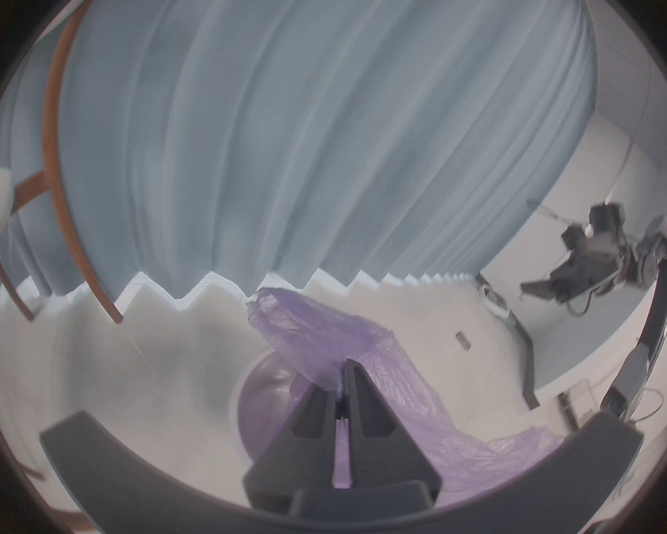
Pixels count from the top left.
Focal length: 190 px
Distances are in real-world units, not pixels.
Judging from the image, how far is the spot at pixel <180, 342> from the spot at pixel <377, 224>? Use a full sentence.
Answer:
The 3D distance between the spot at pixel <180, 342> and the spot at pixel <377, 224> comes to 63.4cm.
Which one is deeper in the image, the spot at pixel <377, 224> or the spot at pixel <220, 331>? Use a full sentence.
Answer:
Of the spot at pixel <220, 331> and the spot at pixel <377, 224>, the camera is farther from the spot at pixel <377, 224>.
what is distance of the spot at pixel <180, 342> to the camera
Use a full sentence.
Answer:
In camera coordinates, the spot at pixel <180, 342> has a depth of 36.1cm.
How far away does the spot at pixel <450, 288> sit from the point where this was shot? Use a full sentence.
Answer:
The range from the camera to the spot at pixel <450, 288> is 127.2cm.
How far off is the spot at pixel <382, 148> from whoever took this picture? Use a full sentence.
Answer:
The spot at pixel <382, 148> has a depth from the camera of 34.4cm.
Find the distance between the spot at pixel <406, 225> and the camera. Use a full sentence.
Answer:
The estimated depth of the spot at pixel <406, 225> from the camera is 67.6cm.
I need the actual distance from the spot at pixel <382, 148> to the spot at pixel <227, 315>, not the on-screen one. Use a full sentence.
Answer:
In the real scene, the spot at pixel <382, 148> and the spot at pixel <227, 315> are separated by 55.9cm, point to point.
